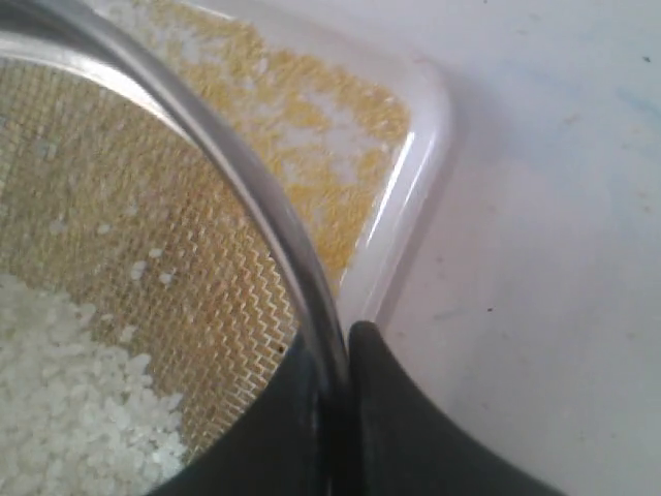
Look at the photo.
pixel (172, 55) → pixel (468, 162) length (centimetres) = 11.7
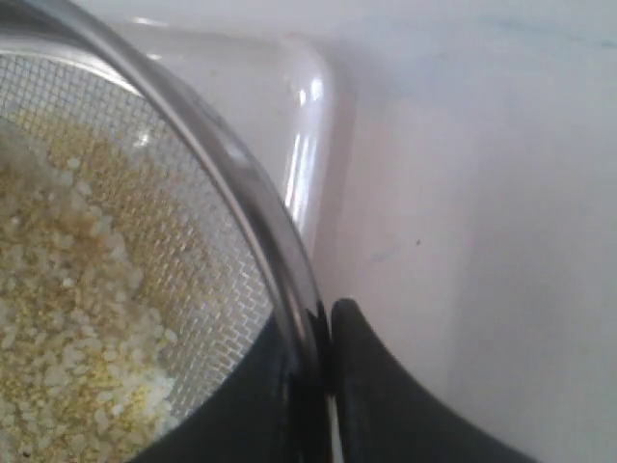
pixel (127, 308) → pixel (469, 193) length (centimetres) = 13.0
